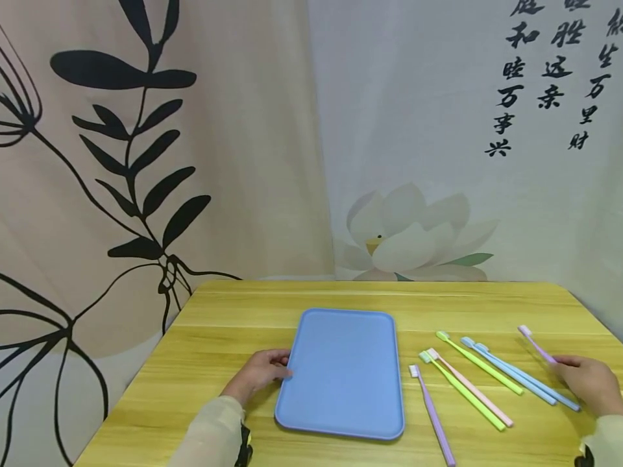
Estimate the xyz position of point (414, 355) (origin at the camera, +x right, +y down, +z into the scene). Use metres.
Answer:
(0.209, 0.275, 0.628)

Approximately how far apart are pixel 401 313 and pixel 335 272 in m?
0.21

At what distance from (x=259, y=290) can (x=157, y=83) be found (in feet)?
1.90

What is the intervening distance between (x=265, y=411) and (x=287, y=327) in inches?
8.28

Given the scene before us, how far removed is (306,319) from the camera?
730 millimetres

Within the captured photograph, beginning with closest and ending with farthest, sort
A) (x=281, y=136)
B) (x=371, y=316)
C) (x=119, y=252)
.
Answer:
(x=119, y=252) → (x=281, y=136) → (x=371, y=316)

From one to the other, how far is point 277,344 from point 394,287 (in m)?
0.36

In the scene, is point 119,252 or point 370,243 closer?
point 119,252

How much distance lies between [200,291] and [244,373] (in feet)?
1.29

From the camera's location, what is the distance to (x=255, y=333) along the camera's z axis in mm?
715

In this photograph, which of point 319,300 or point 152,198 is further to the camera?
point 319,300

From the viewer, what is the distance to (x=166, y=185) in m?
0.71

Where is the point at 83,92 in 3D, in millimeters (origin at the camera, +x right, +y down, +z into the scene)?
(-397, -271, 546)

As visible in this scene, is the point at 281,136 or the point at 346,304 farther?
the point at 346,304

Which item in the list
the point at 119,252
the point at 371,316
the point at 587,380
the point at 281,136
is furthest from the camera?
the point at 371,316

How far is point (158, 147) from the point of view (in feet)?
2.21

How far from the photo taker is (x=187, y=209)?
759 millimetres

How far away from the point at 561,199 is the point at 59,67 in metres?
1.00

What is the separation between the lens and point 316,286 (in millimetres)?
862

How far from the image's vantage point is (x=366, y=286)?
85.2cm

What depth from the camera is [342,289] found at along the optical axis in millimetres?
841

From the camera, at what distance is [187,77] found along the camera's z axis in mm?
617

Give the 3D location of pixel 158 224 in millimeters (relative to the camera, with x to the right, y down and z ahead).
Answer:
(-358, -22, 735)
